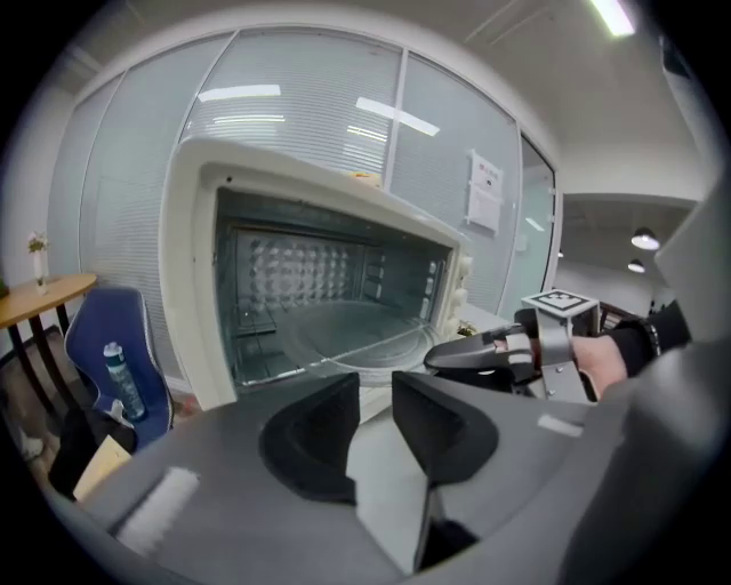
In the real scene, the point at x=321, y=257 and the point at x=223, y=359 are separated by 31.4 cm, point to point.
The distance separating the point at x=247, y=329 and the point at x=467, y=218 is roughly 113.3 cm.
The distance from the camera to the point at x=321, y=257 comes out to 38.1 cm.
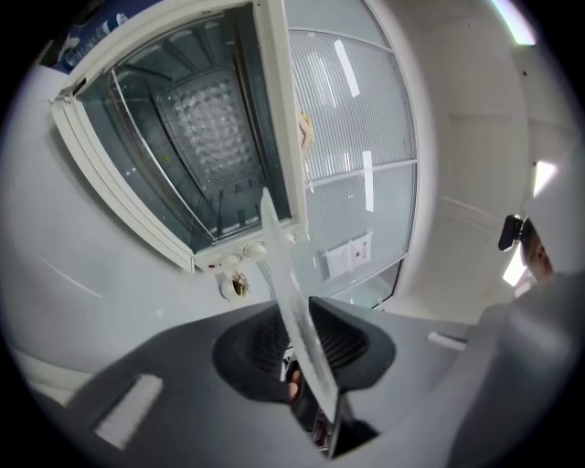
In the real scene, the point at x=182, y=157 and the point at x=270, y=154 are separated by 25.2 cm, point to point.
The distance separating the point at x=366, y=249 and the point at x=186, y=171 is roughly 129.8 cm.
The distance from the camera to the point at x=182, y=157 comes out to 25.8 cm.
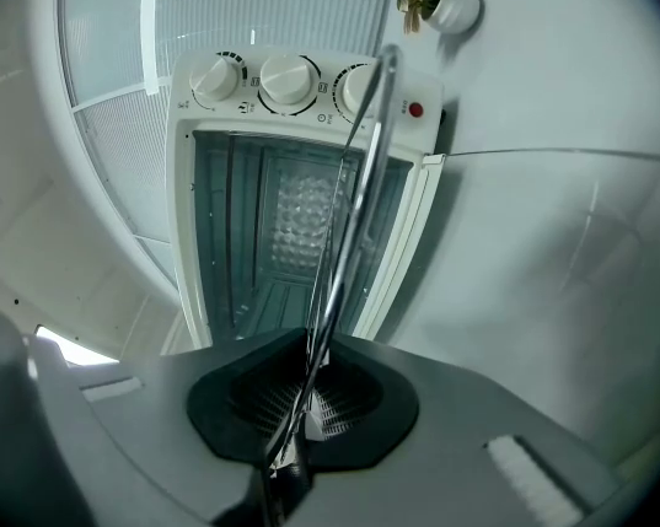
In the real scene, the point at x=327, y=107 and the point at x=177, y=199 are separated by 16.3 cm, point to point.
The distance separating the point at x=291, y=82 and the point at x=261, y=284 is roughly 42.3 cm.
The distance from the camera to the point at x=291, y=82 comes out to 9.2 cm.
